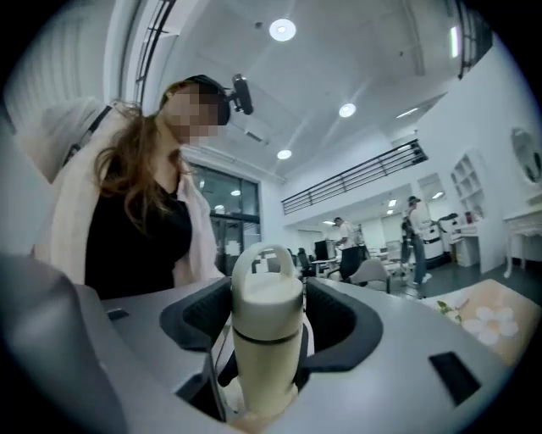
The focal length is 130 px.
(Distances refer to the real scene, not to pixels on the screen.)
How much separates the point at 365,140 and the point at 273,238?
550.3 centimetres

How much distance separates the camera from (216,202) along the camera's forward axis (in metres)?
4.937

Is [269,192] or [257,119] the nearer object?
[257,119]

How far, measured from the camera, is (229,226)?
5005 mm

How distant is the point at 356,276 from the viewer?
134.7cm

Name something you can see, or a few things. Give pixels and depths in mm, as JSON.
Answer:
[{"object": "lid", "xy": [267, 293], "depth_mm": 79}]

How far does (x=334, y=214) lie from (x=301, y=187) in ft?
6.319

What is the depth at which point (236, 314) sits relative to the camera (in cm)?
7.4

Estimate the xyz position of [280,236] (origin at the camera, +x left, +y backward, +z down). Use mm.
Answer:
(-536, -5778, 968)

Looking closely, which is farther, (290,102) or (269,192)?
(269,192)

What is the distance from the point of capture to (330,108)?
349.3cm

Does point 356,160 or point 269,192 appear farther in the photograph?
point 269,192

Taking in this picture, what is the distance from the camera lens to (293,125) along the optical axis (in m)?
4.232

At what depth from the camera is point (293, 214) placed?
231.60 inches

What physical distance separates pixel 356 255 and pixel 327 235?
5331 mm

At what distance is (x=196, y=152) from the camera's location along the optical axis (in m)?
4.441

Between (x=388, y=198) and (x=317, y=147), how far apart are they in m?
3.515

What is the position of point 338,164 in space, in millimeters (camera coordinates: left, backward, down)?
(-2778, -4576, -2006)
